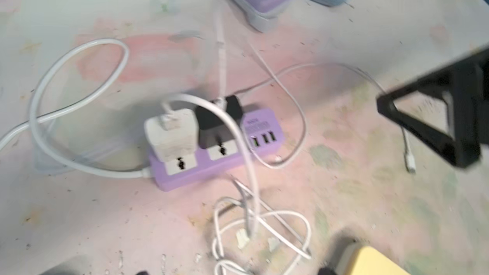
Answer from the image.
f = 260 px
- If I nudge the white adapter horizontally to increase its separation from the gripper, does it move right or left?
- Left
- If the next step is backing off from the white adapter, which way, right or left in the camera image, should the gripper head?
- Right
